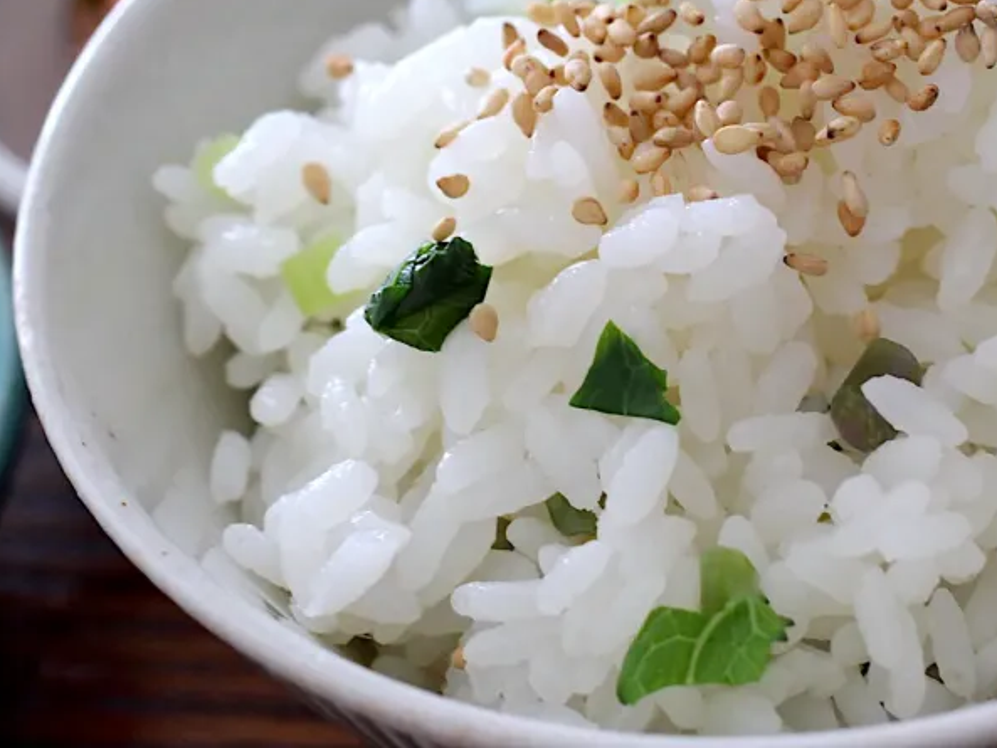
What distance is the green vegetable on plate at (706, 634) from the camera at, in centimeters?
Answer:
18.7cm.
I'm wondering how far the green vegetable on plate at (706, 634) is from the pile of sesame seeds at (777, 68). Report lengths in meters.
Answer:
0.047m.
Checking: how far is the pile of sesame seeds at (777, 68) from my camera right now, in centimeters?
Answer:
20.1cm.
